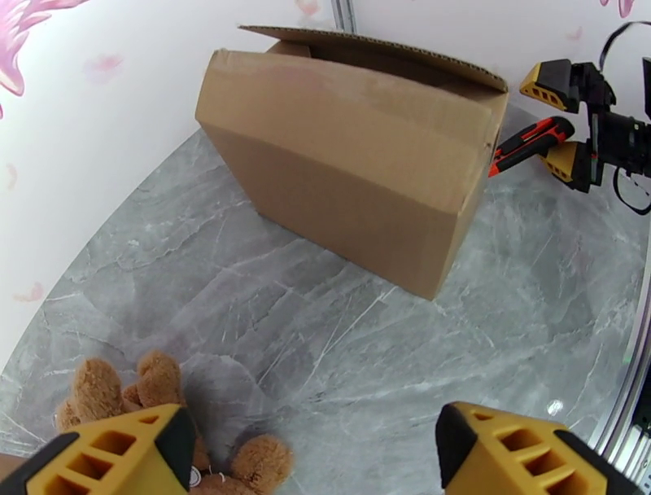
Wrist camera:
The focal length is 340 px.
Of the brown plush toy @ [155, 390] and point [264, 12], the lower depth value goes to the brown plush toy @ [155, 390].
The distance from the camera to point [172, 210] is 0.450 meters.
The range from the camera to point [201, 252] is 0.406 meters.
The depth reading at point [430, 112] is 0.178 meters.
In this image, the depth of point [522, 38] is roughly 0.386 meters.
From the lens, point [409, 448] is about 0.264 meters away.
